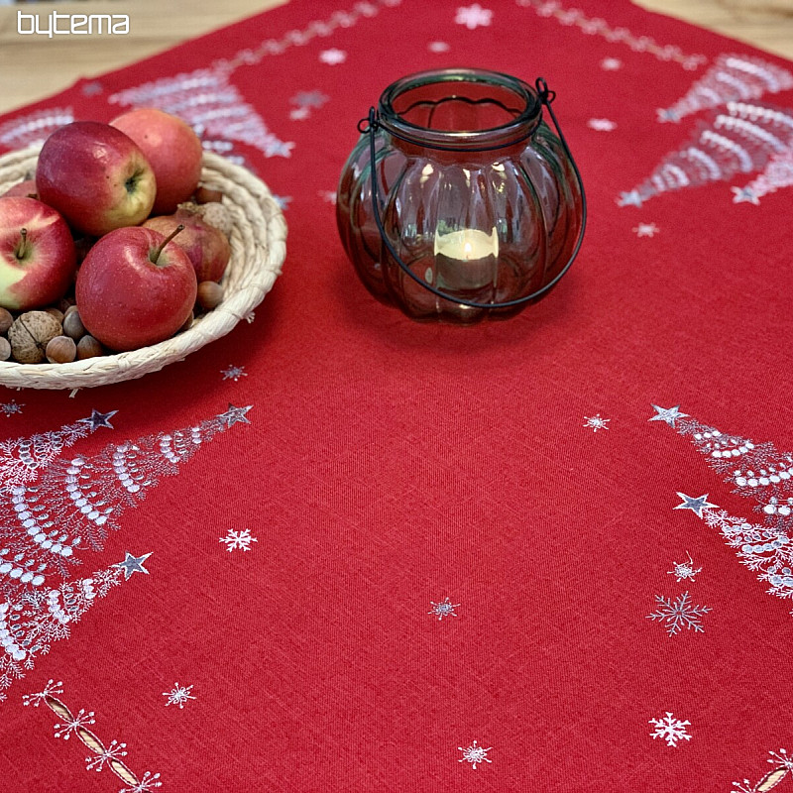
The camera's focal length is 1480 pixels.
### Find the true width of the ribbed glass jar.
I'd estimate 15.2 cm.

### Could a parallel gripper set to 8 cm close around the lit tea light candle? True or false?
true

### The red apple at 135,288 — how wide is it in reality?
Something like 7.2 cm.

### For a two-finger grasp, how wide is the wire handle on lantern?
Just about 14.6 cm.

